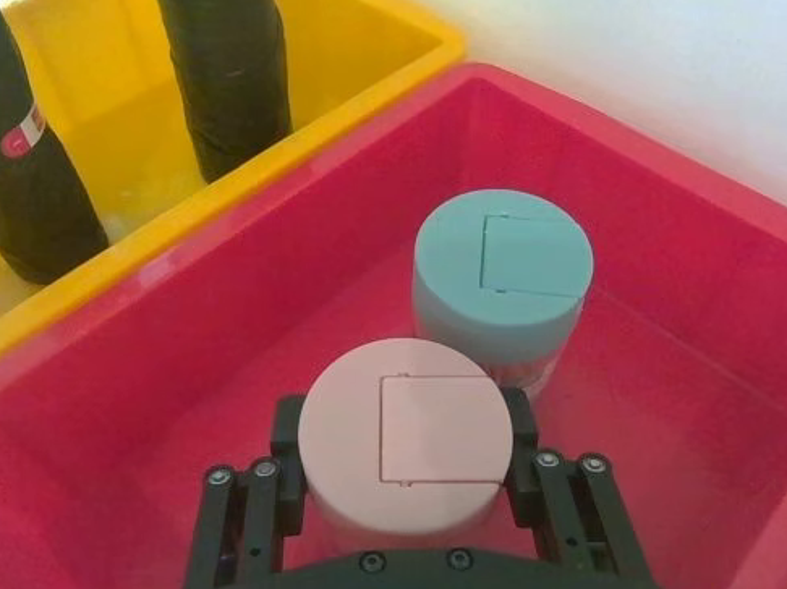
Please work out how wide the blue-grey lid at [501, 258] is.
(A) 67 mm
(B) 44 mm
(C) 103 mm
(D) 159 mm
B
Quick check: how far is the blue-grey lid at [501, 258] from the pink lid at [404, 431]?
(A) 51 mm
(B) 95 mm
A
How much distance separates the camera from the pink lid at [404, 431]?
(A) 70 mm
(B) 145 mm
B
